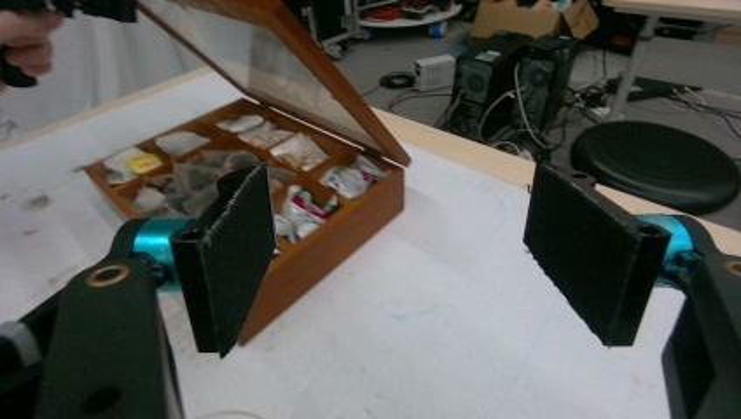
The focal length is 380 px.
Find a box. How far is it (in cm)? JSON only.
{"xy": [575, 27], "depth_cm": 218.5}
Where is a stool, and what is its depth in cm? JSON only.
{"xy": [647, 159], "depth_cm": 79.4}
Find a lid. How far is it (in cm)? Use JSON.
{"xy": [201, 21], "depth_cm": 29.1}
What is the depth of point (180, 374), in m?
0.267
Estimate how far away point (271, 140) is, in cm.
41.3
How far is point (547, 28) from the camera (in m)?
2.098
